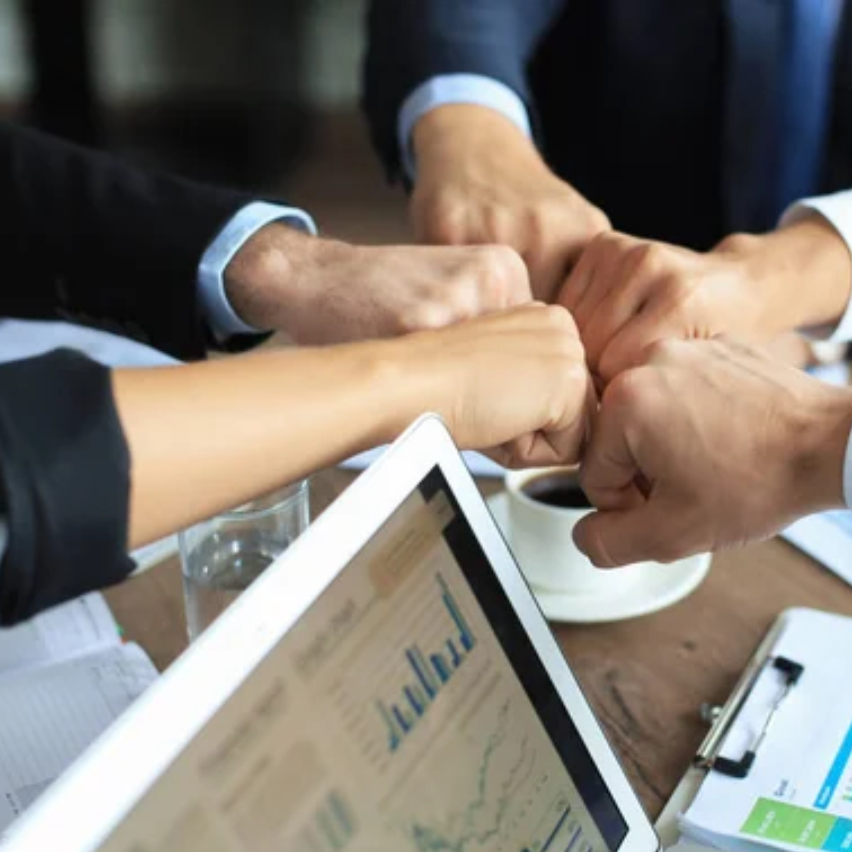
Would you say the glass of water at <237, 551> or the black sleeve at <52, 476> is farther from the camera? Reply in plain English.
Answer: The glass of water is farther.
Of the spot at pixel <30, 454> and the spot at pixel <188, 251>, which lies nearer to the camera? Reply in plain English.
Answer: The spot at pixel <30, 454>, it seems.
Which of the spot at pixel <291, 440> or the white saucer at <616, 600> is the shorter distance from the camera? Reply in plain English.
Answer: The spot at pixel <291, 440> is closest.
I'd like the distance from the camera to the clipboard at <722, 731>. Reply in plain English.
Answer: 111.7 centimetres, roughly.
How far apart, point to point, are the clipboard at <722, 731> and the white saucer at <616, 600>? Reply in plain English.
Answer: About 12.8 centimetres.
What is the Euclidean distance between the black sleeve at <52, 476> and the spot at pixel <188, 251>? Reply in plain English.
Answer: The distance is about 42.4 centimetres.
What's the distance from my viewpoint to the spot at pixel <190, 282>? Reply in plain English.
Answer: Its depth is about 127.4 centimetres.
